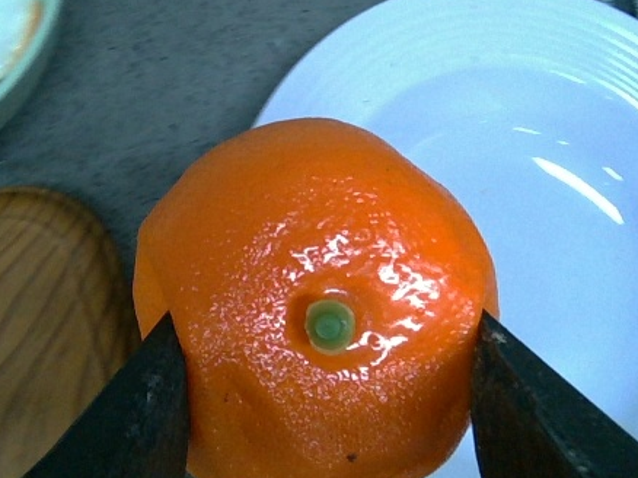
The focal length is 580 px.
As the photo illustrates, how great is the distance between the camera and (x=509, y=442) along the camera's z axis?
0.287ft

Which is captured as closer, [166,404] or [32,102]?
[166,404]

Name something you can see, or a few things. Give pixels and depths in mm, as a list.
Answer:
- orange (315,311): 90 mm
- plate (560,201): 238 mm

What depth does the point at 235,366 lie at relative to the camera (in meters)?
0.090

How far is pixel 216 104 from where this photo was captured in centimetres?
22.0

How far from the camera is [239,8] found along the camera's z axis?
230 millimetres

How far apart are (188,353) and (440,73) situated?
0.162 meters

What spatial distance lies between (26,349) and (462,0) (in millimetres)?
195

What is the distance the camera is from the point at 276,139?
0.104 meters

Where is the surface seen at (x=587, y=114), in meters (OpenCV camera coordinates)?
(0.105, -0.049, 0.235)

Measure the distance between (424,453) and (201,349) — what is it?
0.133ft

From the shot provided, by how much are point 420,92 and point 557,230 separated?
78 mm

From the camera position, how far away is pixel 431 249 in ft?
0.322

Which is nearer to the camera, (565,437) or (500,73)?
(565,437)

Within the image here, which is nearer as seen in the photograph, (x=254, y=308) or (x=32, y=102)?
(x=254, y=308)

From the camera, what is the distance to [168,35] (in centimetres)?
22.0

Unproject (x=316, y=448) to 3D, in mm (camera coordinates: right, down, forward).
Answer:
(0, 32, 91)

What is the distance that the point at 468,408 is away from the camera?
0.102m
